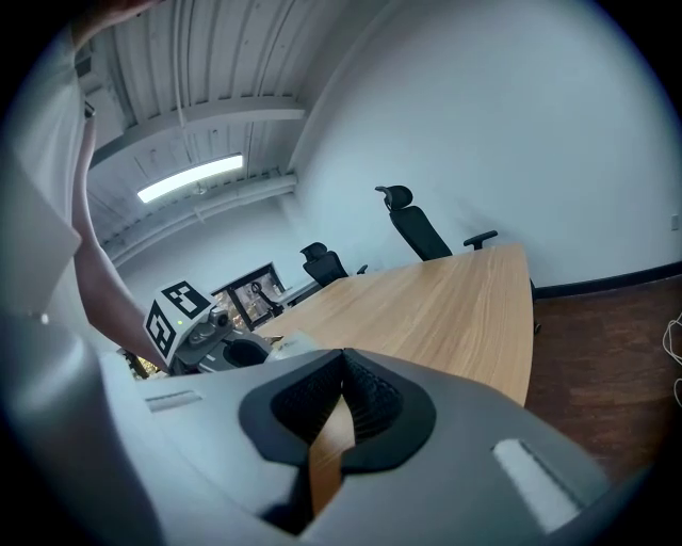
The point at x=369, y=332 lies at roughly 39 cm from the camera.
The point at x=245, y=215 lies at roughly 270 cm from the camera.
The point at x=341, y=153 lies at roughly 162 cm from the camera.
